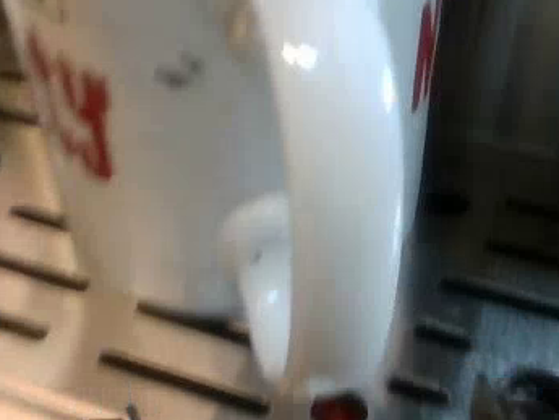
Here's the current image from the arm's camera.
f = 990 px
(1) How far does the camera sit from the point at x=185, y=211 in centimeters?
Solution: 18.4
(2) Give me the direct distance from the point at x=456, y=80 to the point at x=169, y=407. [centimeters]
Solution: 11.4
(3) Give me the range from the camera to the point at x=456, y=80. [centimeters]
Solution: 25.1
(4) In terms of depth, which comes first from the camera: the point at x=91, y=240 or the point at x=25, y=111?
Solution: point at x=91, y=240
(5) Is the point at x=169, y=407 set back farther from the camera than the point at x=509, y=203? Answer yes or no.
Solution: no
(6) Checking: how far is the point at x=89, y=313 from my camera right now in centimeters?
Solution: 20.8
